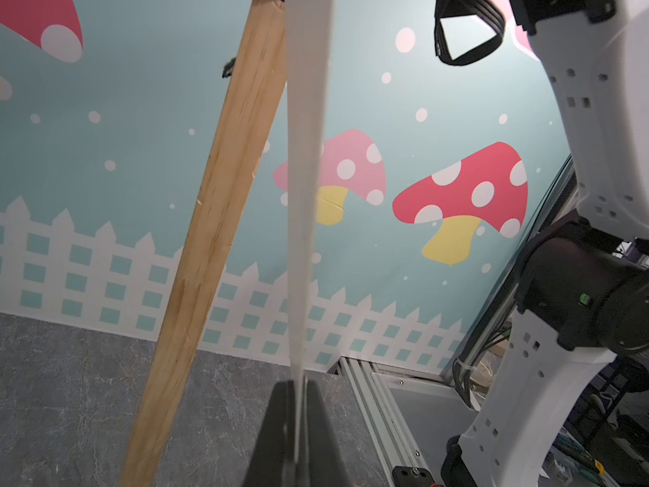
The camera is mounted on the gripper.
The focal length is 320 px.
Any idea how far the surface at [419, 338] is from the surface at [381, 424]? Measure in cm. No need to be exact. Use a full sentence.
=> The Euclidean distance from the surface at [419, 338] to the surface at [381, 424] measures 21cm.
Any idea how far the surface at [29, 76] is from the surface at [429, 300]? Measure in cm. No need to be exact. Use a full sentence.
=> The Euclidean distance from the surface at [29, 76] to the surface at [429, 300] measures 75cm.
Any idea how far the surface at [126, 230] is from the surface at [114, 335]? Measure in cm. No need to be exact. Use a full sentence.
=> The Euclidean distance from the surface at [126, 230] to the surface at [114, 335] measures 16cm.
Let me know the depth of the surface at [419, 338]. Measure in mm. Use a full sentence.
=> In camera coordinates, the surface at [419, 338] has a depth of 734mm.
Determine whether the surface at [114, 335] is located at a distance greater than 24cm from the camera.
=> yes
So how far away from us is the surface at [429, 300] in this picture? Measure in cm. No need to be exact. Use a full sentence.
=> In camera coordinates, the surface at [429, 300] has a depth of 69cm.
